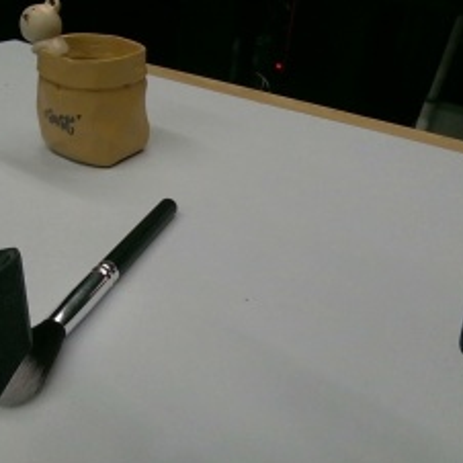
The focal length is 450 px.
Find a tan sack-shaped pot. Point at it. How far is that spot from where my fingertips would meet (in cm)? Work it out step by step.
Where the fingertips would meet: at (239, 271), depth ~ 11.2 cm
Tan sack-shaped pot: at (93, 97), depth ~ 29.8 cm
Ahead = object depth - fingertip depth = 29.8 - 11.2 = 18.6 cm
Right of the fingertips ~ -8.3 cm
Down from the fingertips ~ -10.6 cm
Total distance = sqrt(ahead**2 + right**2 + down**2) = sqrt(18.6**2 + (-8.3)**2 + (-10.6)**2) = 23.0 cm
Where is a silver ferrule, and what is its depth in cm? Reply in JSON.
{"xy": [99, 277], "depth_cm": 21.3}
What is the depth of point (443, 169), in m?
0.357
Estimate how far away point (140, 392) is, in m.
0.176
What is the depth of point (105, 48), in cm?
33.9
